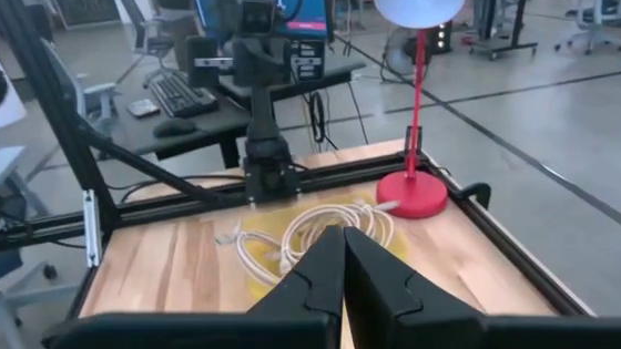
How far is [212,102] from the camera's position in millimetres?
1123

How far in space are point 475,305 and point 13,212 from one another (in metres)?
0.905

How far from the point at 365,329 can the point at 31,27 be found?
71.1cm

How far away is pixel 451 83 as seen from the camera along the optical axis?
406.8 cm

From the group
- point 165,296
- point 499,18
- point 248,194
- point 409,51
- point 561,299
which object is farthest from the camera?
point 499,18

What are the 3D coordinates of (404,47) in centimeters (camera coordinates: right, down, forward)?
(111.8, -152.4, 433.9)

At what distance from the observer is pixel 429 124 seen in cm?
321.5

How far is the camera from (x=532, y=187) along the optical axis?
229.9 cm

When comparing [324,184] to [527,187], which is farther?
[527,187]

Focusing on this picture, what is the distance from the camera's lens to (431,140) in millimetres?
2972

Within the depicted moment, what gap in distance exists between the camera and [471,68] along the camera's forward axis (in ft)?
14.593

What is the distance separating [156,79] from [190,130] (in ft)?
1.596

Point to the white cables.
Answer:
(308, 232)

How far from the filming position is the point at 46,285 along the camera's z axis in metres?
1.627

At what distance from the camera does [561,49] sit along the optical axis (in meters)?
4.723

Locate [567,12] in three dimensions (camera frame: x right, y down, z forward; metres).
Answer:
(3.838, -2.421, 5.416)

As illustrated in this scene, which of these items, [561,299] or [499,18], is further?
[499,18]

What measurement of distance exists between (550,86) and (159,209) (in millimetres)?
4153
